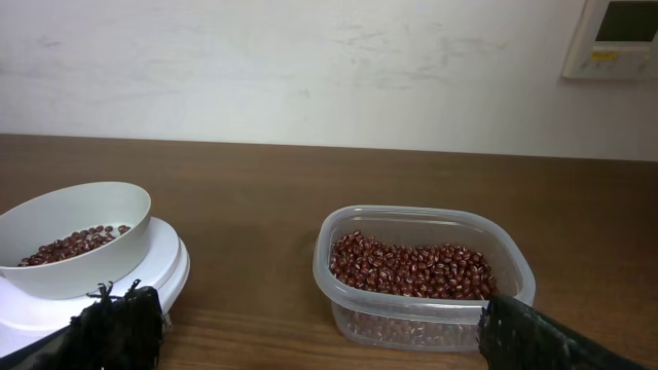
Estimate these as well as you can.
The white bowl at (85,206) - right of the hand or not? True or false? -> false
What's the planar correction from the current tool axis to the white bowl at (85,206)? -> left by 23.7 cm, then down by 8.3 cm
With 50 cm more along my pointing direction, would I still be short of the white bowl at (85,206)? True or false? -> false
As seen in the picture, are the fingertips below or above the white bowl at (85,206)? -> below
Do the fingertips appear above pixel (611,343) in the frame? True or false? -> true
